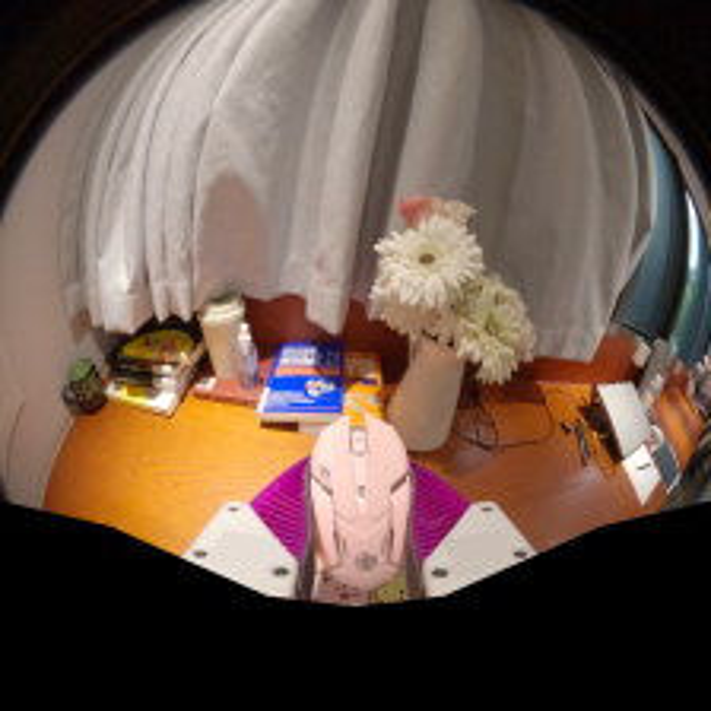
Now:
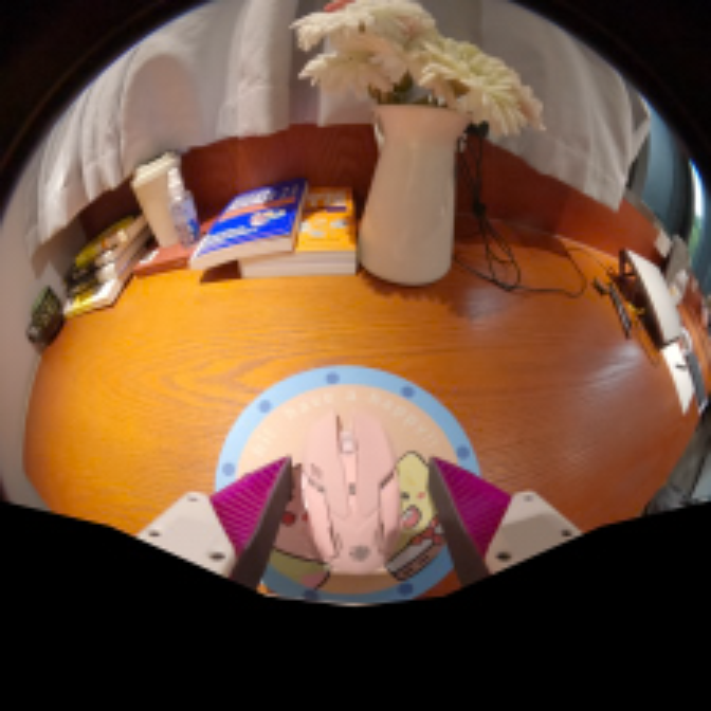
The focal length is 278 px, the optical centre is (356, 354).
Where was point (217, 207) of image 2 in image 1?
[265, 349]
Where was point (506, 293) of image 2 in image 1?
[485, 452]
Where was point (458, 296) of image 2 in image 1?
[451, 459]
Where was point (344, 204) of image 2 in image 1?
[375, 376]
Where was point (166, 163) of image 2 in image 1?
[235, 312]
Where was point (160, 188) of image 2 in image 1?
[228, 334]
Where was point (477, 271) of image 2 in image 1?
[466, 435]
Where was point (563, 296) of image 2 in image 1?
[531, 446]
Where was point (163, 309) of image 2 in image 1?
[229, 442]
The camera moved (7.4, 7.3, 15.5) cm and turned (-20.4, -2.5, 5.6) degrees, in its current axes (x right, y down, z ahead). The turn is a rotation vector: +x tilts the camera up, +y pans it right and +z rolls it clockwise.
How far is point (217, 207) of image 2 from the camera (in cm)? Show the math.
Match in image 1: (265, 349)
Lens distortion: too large to triangulate
Estimated depth ≈ 42.8 cm
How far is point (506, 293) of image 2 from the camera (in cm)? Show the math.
Match in image 1: (485, 452)
Lens distortion: too large to triangulate
Estimated depth ≈ 33.5 cm
